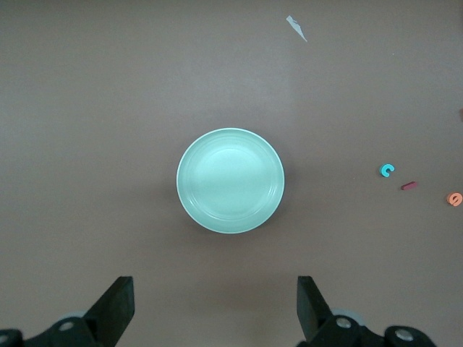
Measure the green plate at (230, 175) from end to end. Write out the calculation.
True size ≈ 19.8 cm
Edges: (176, 180), (283, 180)
Size in pixels = 283 - 176 = 107 px
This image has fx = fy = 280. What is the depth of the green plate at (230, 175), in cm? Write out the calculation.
Depth = focal length * true size / size in pixels = 280 * 19.8 / 107 = 51.8 cm
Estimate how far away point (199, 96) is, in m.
0.515
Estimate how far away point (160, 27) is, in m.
0.494
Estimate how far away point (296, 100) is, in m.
0.518
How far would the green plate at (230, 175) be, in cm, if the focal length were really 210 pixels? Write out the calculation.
Depth = focal length * true size / size in pixels = 210 * 19.8 / 107 = 38.9 cm
